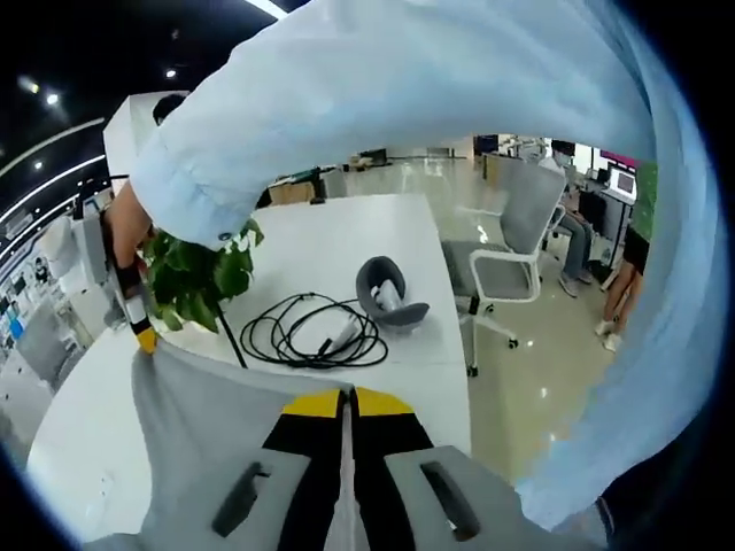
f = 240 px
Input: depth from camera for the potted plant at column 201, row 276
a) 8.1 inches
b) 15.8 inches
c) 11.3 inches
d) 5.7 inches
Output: b) 15.8 inches
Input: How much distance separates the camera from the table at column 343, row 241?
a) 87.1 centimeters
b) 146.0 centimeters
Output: a) 87.1 centimeters
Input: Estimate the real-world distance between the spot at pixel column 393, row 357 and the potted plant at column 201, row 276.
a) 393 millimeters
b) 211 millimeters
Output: a) 393 millimeters
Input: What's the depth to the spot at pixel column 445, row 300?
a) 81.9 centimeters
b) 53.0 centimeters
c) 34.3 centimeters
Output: b) 53.0 centimeters
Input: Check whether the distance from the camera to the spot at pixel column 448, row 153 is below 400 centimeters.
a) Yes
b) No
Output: b) No
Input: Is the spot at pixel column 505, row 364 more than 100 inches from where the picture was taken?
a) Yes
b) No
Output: b) No
